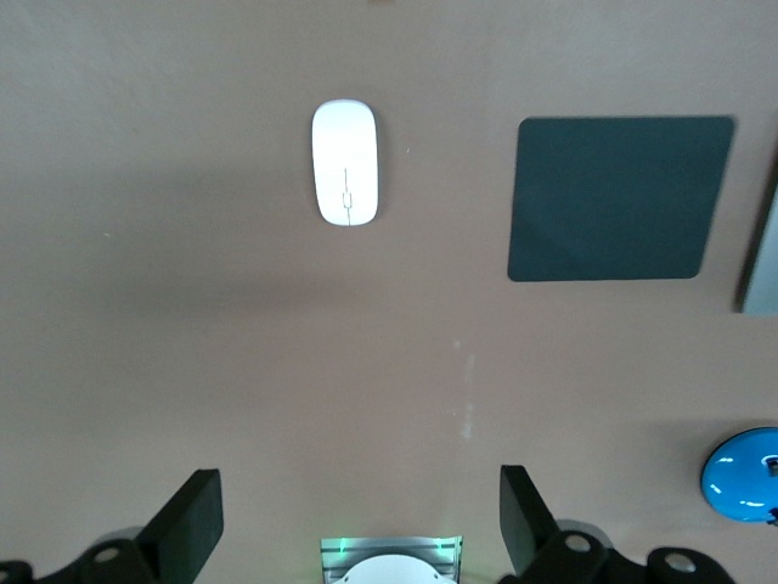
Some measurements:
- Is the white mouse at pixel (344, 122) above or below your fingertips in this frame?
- above
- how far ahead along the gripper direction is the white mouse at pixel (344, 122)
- 0.272 m
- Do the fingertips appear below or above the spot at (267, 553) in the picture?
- above
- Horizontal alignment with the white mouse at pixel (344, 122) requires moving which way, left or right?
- left
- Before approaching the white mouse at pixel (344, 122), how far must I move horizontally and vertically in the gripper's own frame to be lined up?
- 0.033 m to the left and 0.195 m up
